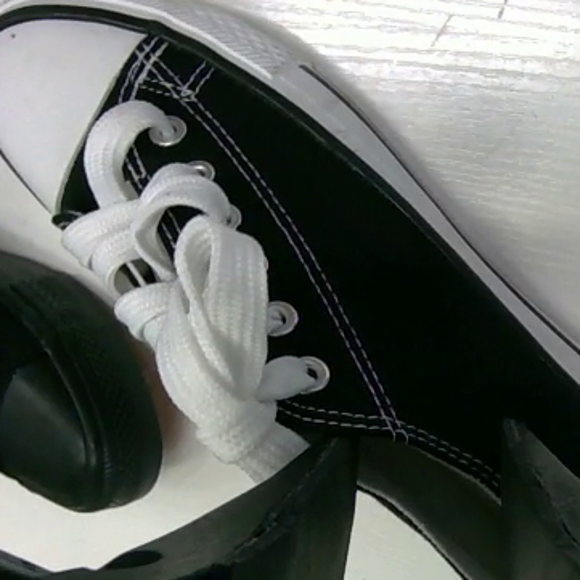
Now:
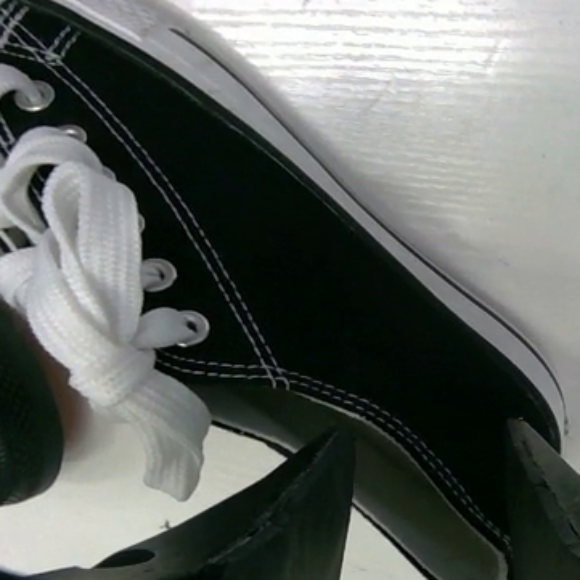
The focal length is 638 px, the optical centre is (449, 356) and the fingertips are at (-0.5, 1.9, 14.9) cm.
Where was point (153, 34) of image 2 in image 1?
[283, 72]
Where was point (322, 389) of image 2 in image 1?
[438, 445]
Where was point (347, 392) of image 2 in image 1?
[462, 451]
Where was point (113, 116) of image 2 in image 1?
[241, 154]
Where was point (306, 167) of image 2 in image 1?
[424, 212]
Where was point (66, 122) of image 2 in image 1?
[196, 158]
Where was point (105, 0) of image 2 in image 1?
[239, 37]
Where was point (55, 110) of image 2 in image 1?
[186, 145]
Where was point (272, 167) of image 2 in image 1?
[392, 211]
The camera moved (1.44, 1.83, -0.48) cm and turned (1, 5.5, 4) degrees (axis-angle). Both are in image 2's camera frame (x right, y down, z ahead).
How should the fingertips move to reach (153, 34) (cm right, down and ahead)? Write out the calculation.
Same point in image 1: (283, 72)
Lens distortion: small
Without the rotation = (283, 72) rotated by (-1, -5.5, -4) degrees = (198, 91)
Shift in y = 91 - 34 = 57 px
Pixels from centre = 91 - 356 = -265 px
Depth = (focal length · move down - pixels from centre · move ahead) / shift = (638 · 1.83 - (-265) · (-0.48)) / 57 = (1167.54 - 127.2) / 57 = 1040.34 / 57 = 18.3 cm
Right of the camera ≈ -8.6 cm
Down from the camera ≈ -9.4 cm
Offset = (right, down, depth) - fingertips = (-8.6, -9.4, 18.3) - (-0.5, 1.9, 14.9) = (-8.1, -11.3, 3.4) cm
Would closing now pinch that exact spot? no
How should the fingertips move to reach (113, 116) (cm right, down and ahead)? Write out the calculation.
Same point in image 1: (241, 154)
Lens distortion: small
Without the rotation = (241, 154) rotated by (-1, -5.5, -4) degrees = (158, 176)
Shift in y = 176 - 116 = 60 px
Pixels from centre = 176 - 356 = -180 px
Depth = (focal length · move down - pixels from centre · move ahead) / shift = (638 · 1.83 - (-180) · (-0.48)) / 60 = (1167.54 - 86.4) / 60 = 1081.14 / 60 = 18.0 cm
Right of the camera ≈ -9.6 cm
Down from the camera ≈ -6.9 cm
Offset = (right, down, depth) - fingertips = (-9.6, -6.9, 18.0) - (-0.5, 1.9, 14.9) = (-9.1, -8.8, 3.1) cm
Would closing now pinch that exact spot? no
